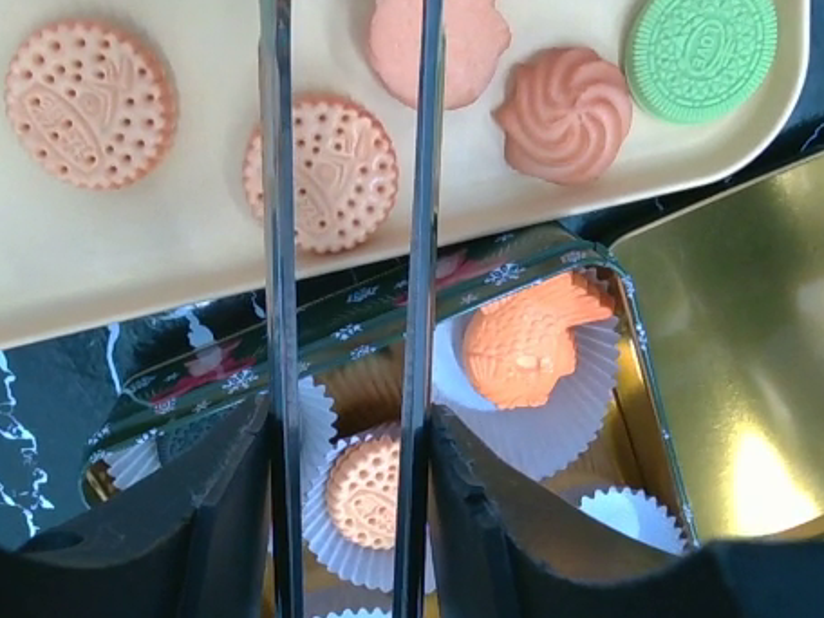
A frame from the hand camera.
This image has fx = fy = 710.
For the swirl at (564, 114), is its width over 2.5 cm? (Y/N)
Y.

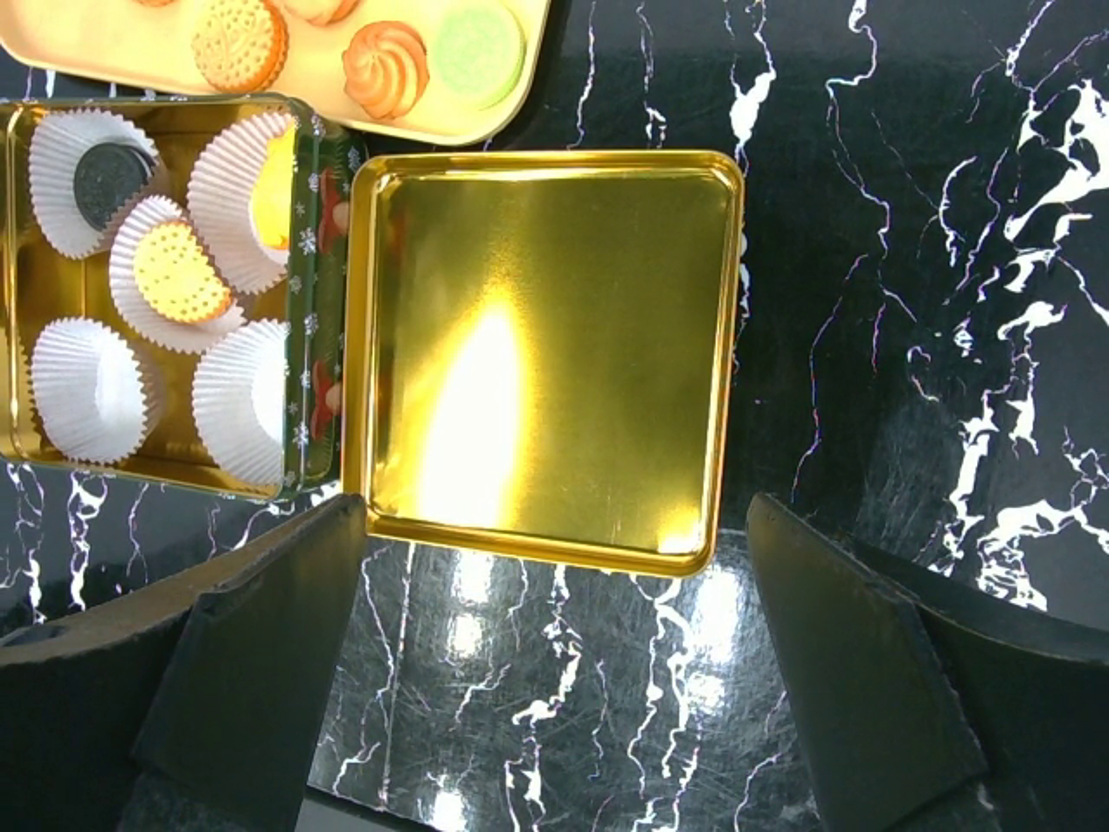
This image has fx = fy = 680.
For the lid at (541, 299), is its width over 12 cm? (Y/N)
Y.

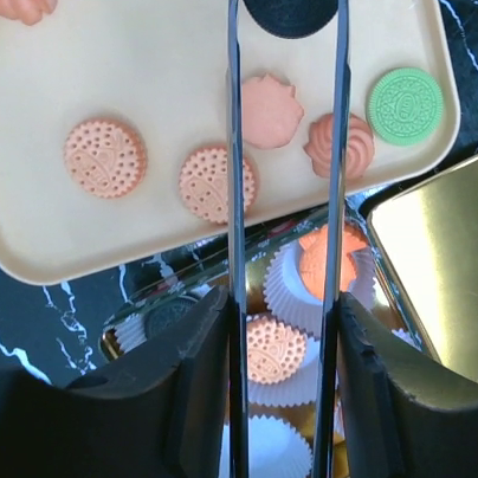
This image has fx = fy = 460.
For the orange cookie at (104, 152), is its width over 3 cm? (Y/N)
Y.

